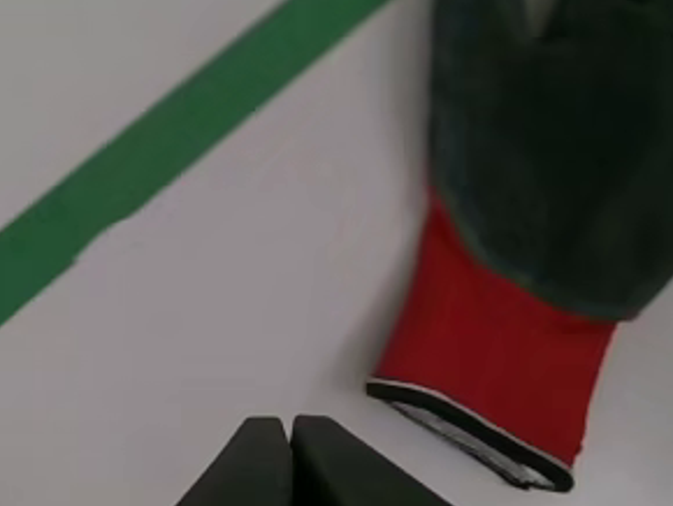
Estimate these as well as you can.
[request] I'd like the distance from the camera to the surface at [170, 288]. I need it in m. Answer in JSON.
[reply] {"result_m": 0.323}
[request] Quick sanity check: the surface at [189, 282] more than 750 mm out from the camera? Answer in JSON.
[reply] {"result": false}
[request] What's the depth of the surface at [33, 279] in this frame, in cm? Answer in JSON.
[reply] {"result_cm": 30.7}
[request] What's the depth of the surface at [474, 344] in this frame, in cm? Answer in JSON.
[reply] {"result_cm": 33.7}
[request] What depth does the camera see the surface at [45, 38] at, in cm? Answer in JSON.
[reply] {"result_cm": 31.8}
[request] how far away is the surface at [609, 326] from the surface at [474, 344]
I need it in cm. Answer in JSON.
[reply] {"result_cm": 5.6}
